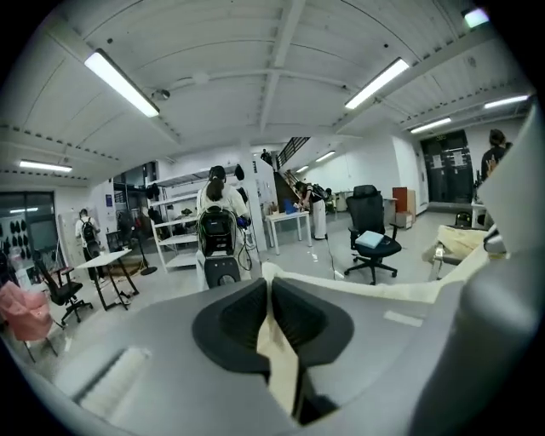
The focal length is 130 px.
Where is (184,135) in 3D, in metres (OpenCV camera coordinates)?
(-1.904, -1.808, 2.354)

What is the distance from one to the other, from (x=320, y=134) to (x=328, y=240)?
8.932ft

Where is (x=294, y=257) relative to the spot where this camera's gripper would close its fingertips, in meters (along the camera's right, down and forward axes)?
(0.479, 0.740, 2.173)

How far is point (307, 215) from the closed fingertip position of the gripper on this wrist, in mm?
2573

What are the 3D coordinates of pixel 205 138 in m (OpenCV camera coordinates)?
(-1.405, -1.733, 2.490)

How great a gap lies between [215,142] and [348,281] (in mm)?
3559

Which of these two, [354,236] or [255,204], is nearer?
[354,236]

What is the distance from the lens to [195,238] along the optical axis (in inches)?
87.69

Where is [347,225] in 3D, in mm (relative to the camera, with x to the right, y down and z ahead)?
(2316, 305, 3408)

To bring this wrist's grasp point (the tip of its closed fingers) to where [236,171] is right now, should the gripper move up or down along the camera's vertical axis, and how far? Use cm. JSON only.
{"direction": "up", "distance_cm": 81.0}

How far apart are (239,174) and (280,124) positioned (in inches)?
69.22

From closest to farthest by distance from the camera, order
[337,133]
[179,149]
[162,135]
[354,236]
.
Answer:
1. [354,236]
2. [162,135]
3. [179,149]
4. [337,133]

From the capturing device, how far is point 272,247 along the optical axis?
298.7 cm

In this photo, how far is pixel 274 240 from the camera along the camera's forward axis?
2.50 metres

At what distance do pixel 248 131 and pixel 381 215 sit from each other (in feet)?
9.88

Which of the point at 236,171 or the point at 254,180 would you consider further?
the point at 254,180

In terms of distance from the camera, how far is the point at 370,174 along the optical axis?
10.888 feet

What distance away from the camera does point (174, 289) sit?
5.290 ft

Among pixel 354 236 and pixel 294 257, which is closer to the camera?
pixel 354 236

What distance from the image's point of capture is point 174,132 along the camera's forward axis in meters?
2.09

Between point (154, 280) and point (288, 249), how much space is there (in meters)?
2.83

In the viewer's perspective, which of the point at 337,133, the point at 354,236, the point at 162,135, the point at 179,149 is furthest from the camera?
the point at 337,133

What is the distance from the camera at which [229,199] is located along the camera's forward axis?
3.484 ft

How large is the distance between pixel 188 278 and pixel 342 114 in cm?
477.8

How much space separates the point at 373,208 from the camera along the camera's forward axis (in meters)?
1.44

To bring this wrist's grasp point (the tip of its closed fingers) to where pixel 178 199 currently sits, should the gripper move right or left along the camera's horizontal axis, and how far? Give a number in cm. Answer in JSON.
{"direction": "left", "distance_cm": 166.1}

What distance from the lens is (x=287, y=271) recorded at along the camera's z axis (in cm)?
187.1
